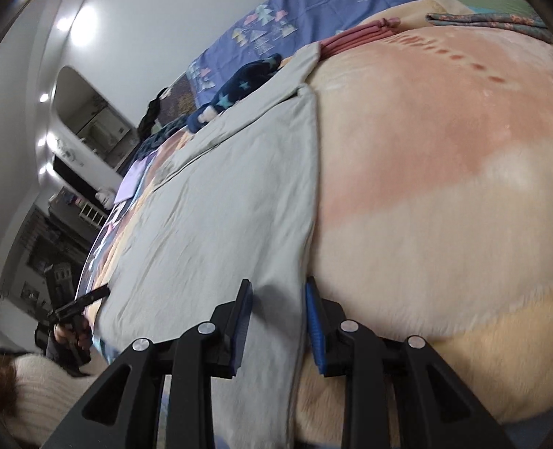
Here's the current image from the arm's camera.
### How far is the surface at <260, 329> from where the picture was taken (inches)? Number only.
4.1

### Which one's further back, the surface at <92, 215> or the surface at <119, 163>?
surface at <92, 215>

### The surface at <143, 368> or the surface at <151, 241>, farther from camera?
surface at <151, 241>

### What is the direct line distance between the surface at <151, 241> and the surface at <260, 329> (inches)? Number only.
10.1

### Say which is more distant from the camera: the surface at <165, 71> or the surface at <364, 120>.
surface at <165, 71>

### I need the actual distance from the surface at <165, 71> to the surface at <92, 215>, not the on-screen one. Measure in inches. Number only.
145.8

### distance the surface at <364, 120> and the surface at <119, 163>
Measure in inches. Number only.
155.0

